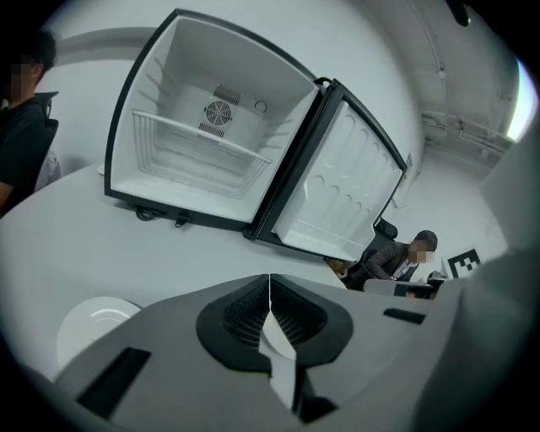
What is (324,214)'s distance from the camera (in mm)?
350

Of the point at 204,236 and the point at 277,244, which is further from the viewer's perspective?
the point at 277,244

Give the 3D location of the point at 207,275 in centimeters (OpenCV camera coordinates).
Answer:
(-11.9, 12.0, 22.1)

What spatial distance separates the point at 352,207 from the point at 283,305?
0.379m

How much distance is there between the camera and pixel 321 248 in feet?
1.168

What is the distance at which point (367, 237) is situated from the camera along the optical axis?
0.373 metres

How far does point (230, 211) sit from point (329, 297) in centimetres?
32.8

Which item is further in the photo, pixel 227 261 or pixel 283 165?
pixel 283 165

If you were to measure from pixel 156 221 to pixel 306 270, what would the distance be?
17.25 inches

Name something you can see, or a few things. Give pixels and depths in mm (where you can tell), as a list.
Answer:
- plate (90, 326)
- fridge (202, 153): 400 mm

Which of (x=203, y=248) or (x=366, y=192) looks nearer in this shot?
(x=203, y=248)

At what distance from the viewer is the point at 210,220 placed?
12.65 inches

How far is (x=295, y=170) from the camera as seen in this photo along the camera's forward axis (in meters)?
0.270

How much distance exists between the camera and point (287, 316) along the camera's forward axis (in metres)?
0.082

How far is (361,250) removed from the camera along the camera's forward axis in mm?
377

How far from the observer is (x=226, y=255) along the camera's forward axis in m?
0.288

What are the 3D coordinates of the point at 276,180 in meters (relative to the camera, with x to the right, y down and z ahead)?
(0.020, -0.087, 0.321)

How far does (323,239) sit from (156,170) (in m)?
0.599
